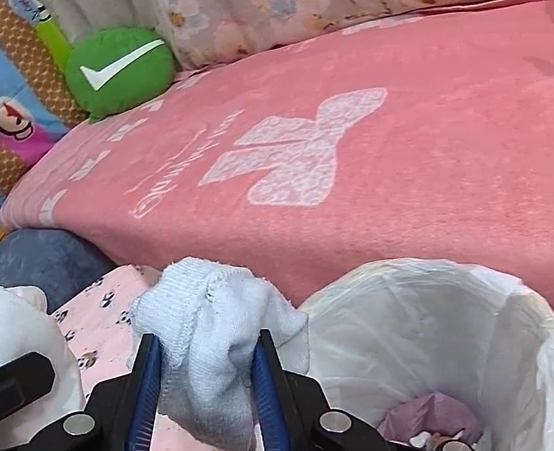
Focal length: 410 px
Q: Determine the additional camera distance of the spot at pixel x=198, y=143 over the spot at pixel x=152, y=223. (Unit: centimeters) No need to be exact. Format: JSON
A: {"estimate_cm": 14}
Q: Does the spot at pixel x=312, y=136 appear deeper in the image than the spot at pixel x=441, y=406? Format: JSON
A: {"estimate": true}
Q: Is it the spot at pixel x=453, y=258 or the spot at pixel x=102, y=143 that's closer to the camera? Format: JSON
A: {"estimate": "spot at pixel x=453, y=258"}
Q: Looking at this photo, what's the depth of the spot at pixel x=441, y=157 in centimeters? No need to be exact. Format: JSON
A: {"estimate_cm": 40}
